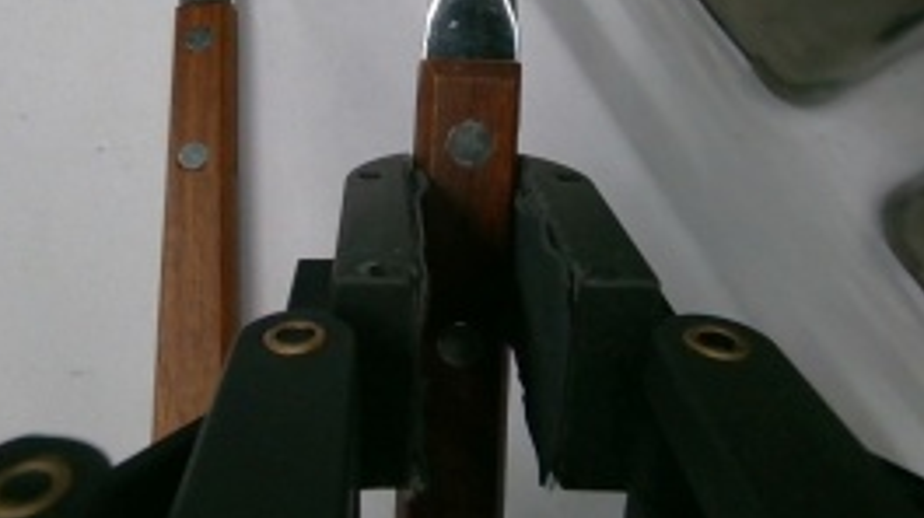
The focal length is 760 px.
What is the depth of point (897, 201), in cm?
14.1
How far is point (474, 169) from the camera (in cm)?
9.1
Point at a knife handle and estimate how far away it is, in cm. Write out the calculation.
Position in the image: (197, 292)
Opposite edges: (167, 219), (237, 223)
Size in pixels = √((237 - 167)² + (223 - 219)²) = 70 px
Actual size ≈ 1.4 cm
Distance = focal length × actual size / size in pixels = 760 × 1.4 / 70 = 15.2 cm
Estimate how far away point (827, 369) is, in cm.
13.8
